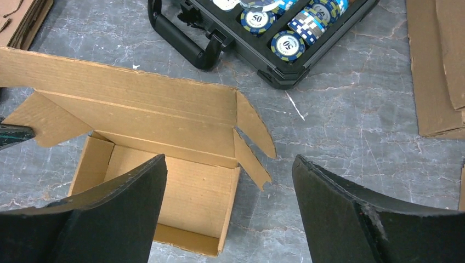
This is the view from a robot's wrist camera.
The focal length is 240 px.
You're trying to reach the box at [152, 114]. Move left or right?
left
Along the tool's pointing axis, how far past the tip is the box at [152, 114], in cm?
5.4 cm
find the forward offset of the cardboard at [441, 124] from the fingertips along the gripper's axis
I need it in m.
0.096 m
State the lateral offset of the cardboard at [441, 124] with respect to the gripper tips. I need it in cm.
right 24.3 cm
